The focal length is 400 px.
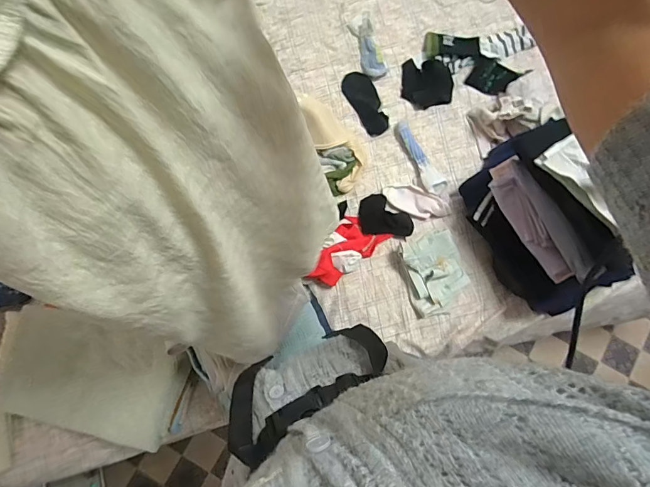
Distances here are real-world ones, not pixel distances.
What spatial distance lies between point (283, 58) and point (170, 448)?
1.20 m

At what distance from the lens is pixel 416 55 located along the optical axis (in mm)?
944

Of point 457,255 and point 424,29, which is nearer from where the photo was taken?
point 457,255

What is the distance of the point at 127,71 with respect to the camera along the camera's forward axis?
7.94 inches

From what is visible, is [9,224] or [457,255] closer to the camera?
[9,224]

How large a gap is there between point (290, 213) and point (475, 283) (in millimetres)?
582

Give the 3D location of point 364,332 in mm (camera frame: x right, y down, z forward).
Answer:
(41, 91, 406)

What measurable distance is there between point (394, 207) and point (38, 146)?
76.2cm

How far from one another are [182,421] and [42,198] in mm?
757

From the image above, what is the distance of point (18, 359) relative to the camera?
2.295 ft

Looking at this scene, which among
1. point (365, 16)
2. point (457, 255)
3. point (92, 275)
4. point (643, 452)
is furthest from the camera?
point (365, 16)

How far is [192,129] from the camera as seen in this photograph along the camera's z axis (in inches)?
10.00

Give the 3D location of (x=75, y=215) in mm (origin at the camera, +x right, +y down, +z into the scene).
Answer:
(-128, -14, 204)

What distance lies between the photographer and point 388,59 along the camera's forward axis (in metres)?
0.95

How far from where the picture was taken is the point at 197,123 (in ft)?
0.83

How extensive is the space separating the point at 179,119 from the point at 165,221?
65mm

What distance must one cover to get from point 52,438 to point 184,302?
2.362ft

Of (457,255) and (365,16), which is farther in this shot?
(365,16)

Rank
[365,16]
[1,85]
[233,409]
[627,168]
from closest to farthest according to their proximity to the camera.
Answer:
[1,85] < [627,168] < [233,409] < [365,16]

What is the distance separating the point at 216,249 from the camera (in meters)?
0.31

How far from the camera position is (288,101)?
0.34 m

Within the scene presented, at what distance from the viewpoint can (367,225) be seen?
0.88 meters

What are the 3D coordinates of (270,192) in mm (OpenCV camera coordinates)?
(-51, -47, 367)
